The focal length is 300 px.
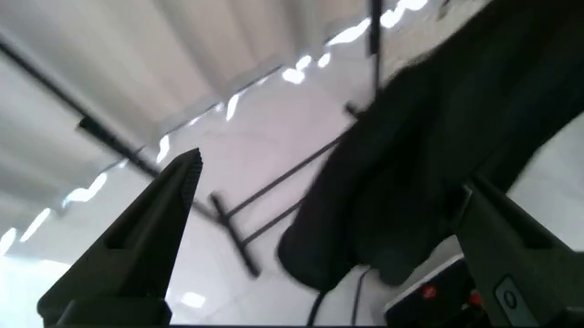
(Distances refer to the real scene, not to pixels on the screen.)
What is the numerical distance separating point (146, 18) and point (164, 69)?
23.1 centimetres

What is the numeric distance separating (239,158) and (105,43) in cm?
66.6

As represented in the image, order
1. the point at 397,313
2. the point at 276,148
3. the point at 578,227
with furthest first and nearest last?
the point at 276,148 → the point at 578,227 → the point at 397,313

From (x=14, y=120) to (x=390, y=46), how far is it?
137.4 centimetres

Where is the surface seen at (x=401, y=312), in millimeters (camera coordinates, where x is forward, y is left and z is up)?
(710, -269, -358)

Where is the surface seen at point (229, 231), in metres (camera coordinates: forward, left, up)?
(1.120, 0.229, -0.253)

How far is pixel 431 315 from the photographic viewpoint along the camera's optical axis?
705 mm

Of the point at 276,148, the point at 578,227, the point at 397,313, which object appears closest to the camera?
the point at 397,313

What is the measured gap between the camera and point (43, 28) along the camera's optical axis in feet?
3.051

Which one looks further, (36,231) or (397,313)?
(36,231)

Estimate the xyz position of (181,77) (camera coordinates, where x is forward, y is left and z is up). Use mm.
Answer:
(1319, 488, 393)

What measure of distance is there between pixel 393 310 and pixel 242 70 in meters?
1.214

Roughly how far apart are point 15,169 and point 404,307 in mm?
1514

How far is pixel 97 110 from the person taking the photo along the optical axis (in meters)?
1.161

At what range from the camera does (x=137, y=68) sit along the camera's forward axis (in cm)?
119.4

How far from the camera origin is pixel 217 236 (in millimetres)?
1175

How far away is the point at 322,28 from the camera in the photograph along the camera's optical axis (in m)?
1.430

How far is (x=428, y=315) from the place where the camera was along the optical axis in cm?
70.5

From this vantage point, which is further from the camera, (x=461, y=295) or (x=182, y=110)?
(x=182, y=110)

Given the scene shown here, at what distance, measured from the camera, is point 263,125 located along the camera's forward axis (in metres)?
1.405

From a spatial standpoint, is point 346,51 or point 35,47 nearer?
point 35,47

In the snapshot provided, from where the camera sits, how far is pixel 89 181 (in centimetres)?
142.2

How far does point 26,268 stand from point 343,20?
6.163 ft
